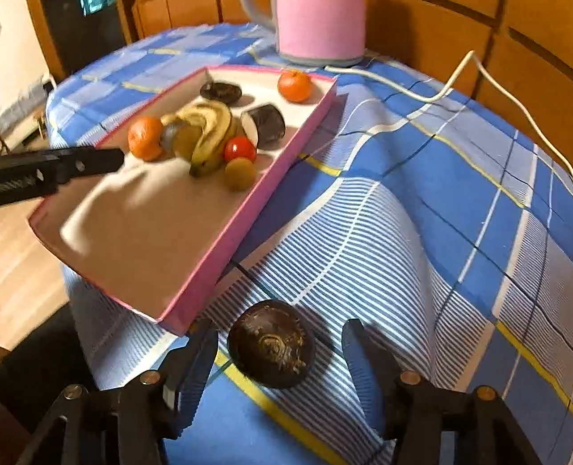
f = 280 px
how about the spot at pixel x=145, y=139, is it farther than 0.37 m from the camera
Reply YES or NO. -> NO
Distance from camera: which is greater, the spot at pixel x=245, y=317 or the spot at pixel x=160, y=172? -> spot at pixel x=160, y=172
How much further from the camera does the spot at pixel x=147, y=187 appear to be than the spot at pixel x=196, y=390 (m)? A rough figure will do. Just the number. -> 0.13
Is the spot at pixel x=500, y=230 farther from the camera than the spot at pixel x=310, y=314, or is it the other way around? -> spot at pixel x=500, y=230
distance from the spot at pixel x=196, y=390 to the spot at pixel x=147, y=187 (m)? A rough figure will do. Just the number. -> 0.18
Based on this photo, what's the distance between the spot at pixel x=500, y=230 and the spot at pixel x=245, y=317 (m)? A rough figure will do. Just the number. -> 0.23
